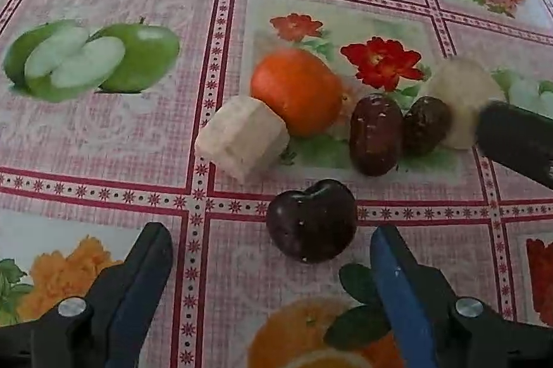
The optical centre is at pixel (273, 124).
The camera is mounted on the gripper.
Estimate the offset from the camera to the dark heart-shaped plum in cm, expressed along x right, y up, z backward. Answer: (1.2, -2.7, -11.4)
